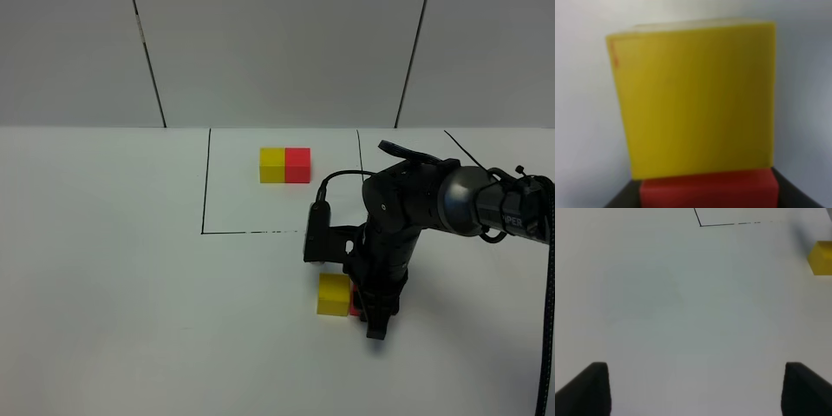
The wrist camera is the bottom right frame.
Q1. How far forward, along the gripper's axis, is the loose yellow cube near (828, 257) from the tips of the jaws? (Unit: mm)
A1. Approximately 330 millimetres.

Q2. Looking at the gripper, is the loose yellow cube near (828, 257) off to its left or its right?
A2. Easy: right.

